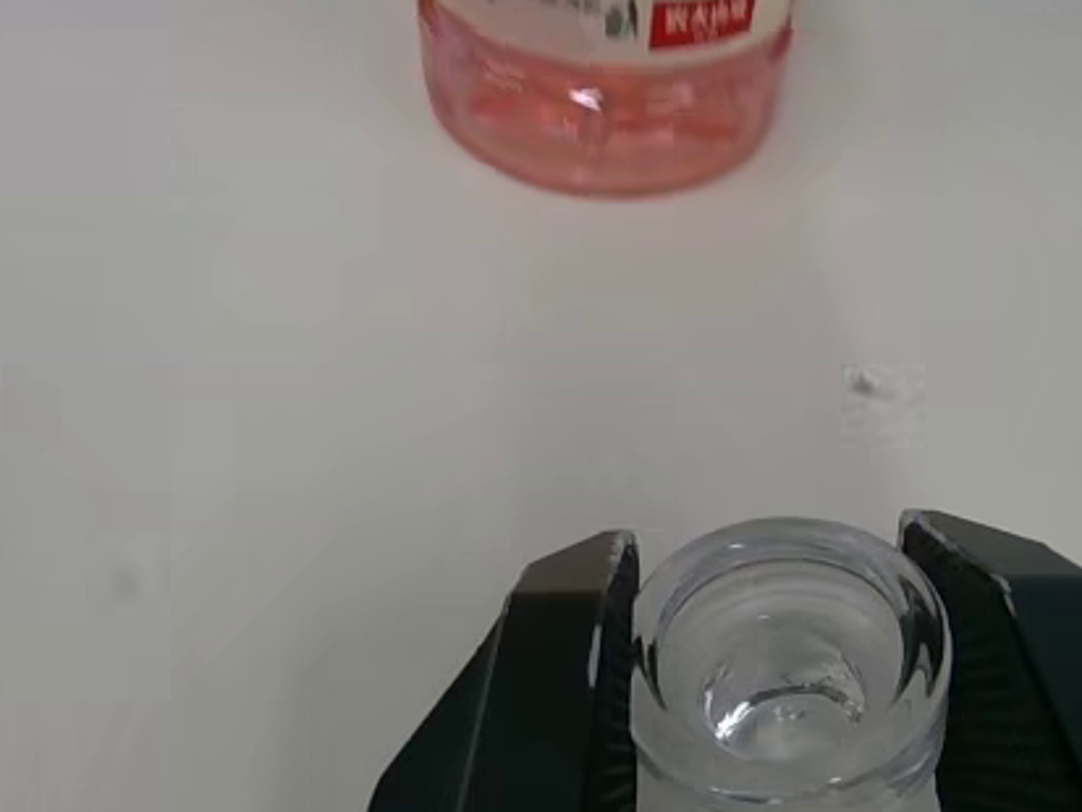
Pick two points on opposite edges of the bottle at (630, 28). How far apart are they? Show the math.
Physical size ≈ 5.7 cm
Opposite edges: (420, 28), (789, 28)
Size in pixels = 789 − 420 = 369 px
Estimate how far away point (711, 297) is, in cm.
15.4
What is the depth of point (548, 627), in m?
0.075
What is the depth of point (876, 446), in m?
0.139
